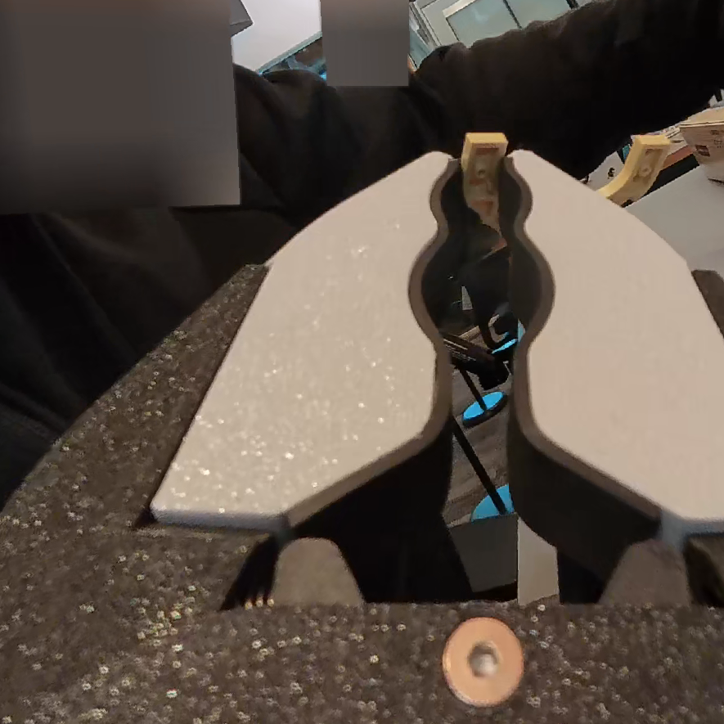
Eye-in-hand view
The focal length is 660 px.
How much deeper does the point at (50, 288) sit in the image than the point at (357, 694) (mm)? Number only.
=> 225
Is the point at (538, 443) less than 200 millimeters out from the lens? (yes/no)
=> Yes
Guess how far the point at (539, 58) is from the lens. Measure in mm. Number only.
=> 371
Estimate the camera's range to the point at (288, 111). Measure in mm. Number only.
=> 401
